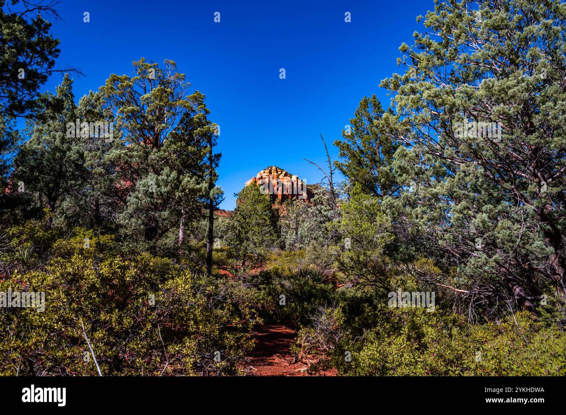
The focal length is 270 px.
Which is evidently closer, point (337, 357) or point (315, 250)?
point (337, 357)

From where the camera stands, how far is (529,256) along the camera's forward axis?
22.6 feet

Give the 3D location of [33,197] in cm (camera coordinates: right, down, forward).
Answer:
(-1256, -49, 1342)

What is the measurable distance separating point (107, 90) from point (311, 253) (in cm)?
1533

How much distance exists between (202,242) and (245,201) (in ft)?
38.0

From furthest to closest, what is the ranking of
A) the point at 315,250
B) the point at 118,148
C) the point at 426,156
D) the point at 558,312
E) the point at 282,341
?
the point at 315,250, the point at 118,148, the point at 282,341, the point at 426,156, the point at 558,312

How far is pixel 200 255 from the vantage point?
16281 mm

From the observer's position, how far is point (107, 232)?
14.7 meters

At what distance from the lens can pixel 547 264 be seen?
22.0 feet

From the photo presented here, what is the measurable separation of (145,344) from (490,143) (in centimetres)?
842

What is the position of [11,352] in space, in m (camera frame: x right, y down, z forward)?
(-3.31, 1.77, 3.25)

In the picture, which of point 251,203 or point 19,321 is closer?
point 19,321

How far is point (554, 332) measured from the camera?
4590 millimetres

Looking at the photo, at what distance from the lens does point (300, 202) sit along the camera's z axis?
35.9m

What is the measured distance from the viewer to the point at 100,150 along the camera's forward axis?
15.6m

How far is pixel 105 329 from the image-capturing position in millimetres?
4082

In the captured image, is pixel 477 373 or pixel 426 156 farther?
pixel 426 156

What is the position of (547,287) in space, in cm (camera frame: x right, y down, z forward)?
(672, 204, 678)

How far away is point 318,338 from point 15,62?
38.6 feet

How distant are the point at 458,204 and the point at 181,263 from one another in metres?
10.3

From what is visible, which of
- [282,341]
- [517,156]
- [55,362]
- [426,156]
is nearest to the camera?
[55,362]

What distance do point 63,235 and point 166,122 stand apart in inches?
288

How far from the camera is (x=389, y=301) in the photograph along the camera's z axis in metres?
8.82
